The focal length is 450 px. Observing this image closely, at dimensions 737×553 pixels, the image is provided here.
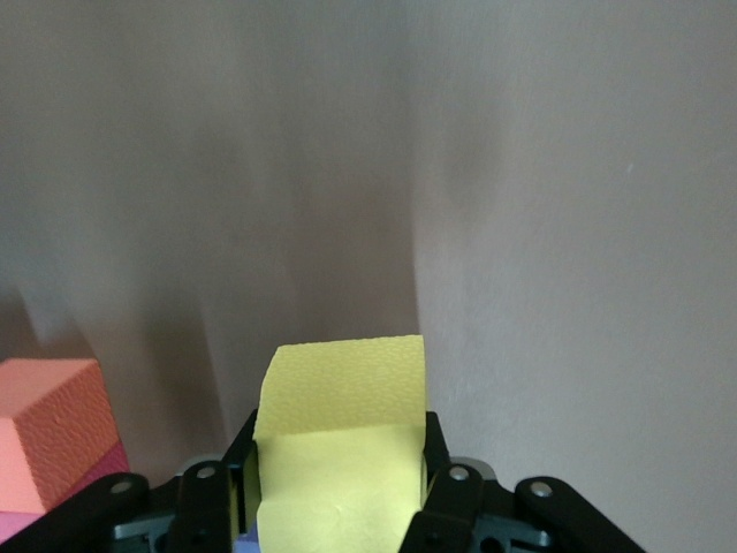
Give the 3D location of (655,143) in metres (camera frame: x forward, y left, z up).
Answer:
(0.198, -0.127, 0.062)

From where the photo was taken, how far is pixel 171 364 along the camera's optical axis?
0.268 metres

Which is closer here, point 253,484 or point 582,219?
point 253,484

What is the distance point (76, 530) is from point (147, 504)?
0.018 m

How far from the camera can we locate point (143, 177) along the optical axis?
0.233 metres

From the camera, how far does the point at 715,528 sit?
0.258 meters

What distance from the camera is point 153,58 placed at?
8.39 inches

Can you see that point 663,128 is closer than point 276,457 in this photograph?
No

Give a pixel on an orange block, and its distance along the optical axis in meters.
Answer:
[46, 427], 0.241 meters

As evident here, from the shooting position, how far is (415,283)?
233mm

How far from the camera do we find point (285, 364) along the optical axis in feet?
0.539

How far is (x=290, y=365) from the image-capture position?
0.538ft

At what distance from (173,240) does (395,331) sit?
5.14 inches

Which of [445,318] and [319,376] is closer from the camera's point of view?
[319,376]

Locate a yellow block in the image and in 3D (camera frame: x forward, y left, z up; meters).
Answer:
(340, 393), at (0.145, 0.010, -0.036)

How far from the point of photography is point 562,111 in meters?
0.199

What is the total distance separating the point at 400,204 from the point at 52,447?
0.232 metres

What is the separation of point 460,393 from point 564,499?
5.82 inches

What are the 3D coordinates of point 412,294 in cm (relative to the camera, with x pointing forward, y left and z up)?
(23.5, -2.1, -0.7)
